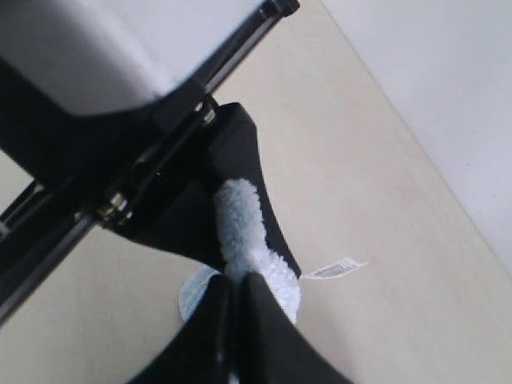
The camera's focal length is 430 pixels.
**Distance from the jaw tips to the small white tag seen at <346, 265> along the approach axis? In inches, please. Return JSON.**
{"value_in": 12.3}

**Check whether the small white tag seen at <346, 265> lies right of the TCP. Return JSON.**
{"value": true}

